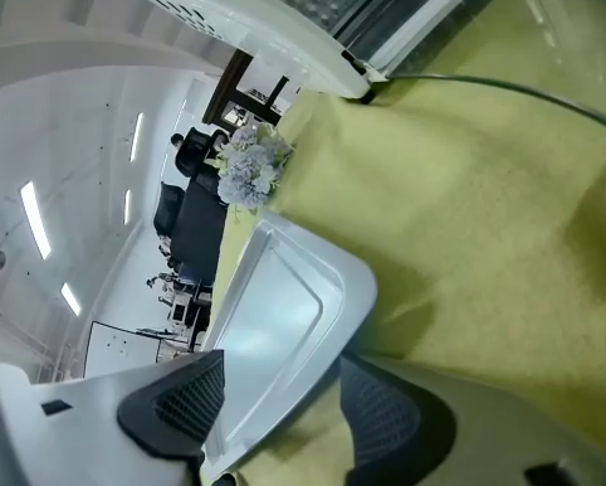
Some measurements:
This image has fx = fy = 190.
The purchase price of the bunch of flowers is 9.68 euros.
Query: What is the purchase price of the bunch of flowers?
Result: The purchase price of the bunch of flowers is 9.68 euros.
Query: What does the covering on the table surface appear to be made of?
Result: The covering appears to be made of fabric.
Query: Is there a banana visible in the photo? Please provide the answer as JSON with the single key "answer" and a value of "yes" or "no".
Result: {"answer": "no"}
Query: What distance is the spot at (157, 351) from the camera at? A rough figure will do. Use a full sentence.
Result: The spot at (157, 351) is at a depth of 68 in.
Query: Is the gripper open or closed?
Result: The gripper is open.
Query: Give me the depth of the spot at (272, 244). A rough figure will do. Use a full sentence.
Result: In camera coordinates, the spot at (272, 244) has a depth of 10 in.
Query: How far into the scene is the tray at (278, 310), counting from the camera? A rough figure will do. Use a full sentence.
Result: In camera coordinates, the tray at (278, 310) has a depth of 7 in.
